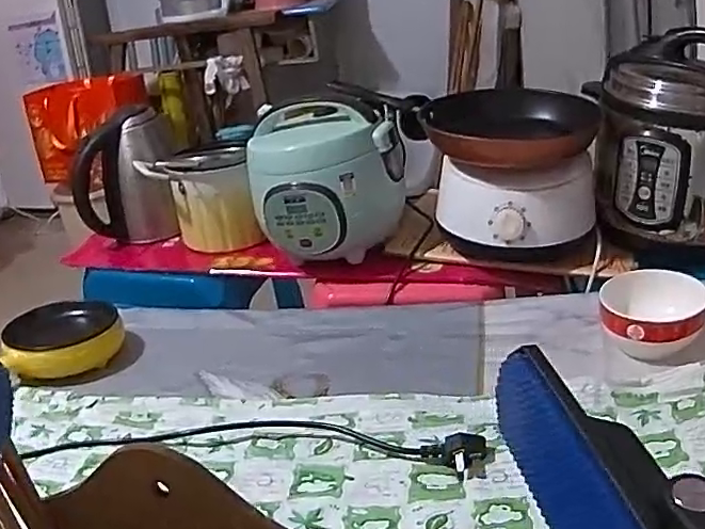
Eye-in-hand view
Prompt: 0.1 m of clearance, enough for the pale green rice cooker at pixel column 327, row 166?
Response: No

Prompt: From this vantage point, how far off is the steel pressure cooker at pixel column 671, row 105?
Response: Roughly 0.70 m

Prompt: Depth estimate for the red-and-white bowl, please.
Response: Roughly 0.55 m

